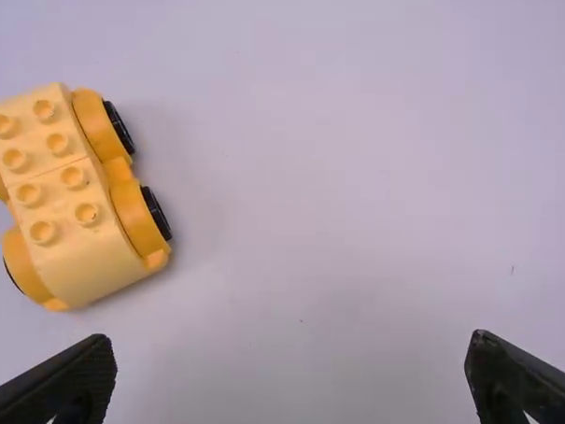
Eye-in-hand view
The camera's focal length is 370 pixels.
Depth reading at pixel (331, 28)? Use a full sentence. Pixel (331, 28) has a depth from the camera of 0.226 metres.
Depth to pixel (483, 357), please. Use a full sentence. The distance between the lens and pixel (483, 357) is 0.085 metres.
Tell me how far it is between pixel (331, 28) and pixel (483, 357). Use a full sentence. Going straight from pixel (331, 28) to pixel (483, 357) covers 0.205 metres.
Tell me if pixel (120, 112) is beyond 0.4 metres from the camera. Reply YES or NO. NO.
Which is nearest the camera out of pixel (463, 294) and pixel (18, 161)? Use a full sentence. Comparing pixel (463, 294) with pixel (18, 161), the nearer to the camera is pixel (18, 161).
